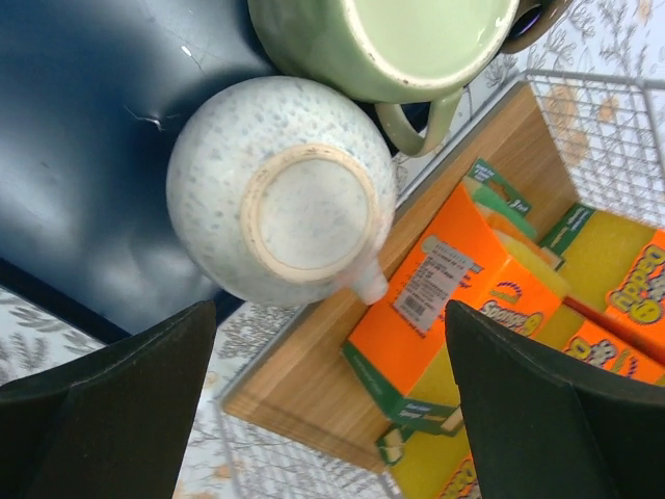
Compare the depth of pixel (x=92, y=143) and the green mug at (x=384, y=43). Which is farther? pixel (x=92, y=143)
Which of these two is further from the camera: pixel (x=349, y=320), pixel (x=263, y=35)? pixel (x=349, y=320)
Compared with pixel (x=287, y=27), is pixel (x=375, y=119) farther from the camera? Yes.
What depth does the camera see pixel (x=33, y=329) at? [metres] 0.212
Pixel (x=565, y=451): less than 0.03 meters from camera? No.
